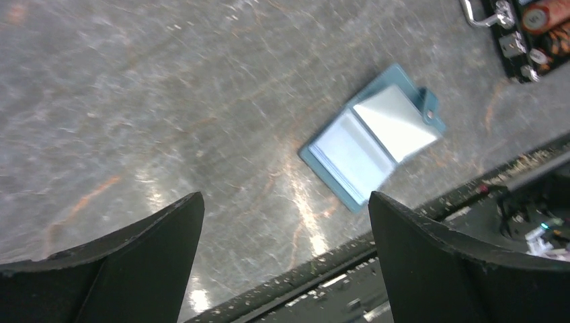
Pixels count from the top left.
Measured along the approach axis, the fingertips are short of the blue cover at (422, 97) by 19.0 cm.
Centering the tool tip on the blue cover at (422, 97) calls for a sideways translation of 15.7 cm right.
